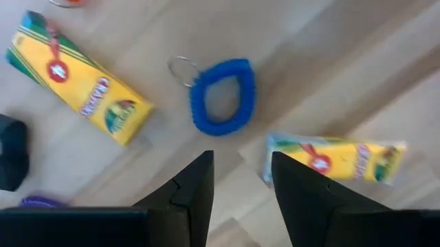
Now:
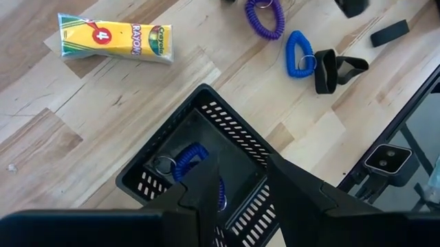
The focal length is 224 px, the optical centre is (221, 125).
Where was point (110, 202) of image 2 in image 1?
out of view
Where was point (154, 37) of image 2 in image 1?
[382, 162]
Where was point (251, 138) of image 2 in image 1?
out of view
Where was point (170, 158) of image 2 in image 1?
out of view
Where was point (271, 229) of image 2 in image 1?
out of view
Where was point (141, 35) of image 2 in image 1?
[367, 161]
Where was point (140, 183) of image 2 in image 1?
out of view
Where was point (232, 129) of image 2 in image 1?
out of view
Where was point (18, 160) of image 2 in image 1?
out of view
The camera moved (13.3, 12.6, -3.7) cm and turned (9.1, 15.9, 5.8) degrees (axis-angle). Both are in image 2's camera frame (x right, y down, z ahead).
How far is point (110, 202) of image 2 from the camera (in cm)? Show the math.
In image 1: out of view, so can't triangulate
Estimated depth ≈ 23.0 cm
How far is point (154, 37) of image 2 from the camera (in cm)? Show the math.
In image 1: (382, 162)
Lens distortion: small
Corrected for the turn = (382, 162) rotated by (-9.1, -15.9, -5.8) degrees = (309, 180)
Disparity in x = 309 − 154 = 155 px
Pixels from centre = 309 − 221 = 88 px
Depth = (focal length × move right − pixels from centre × move ahead) ÷ disparity = (224 × 13.3 − 88 × (-3.7)) ÷ 155 = (2979.2 − (-325.6)) ÷ 155 = 3304.8 ÷ 155 = 21.3 cm
